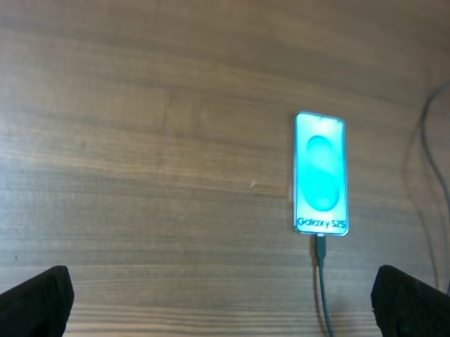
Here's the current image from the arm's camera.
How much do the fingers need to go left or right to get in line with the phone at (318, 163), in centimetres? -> It's 11.4 centimetres to the right.
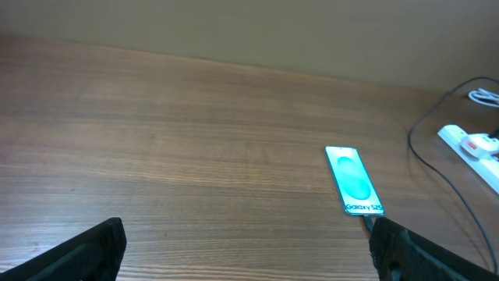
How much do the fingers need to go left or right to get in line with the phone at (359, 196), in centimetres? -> It's 18.6 centimetres to the right.
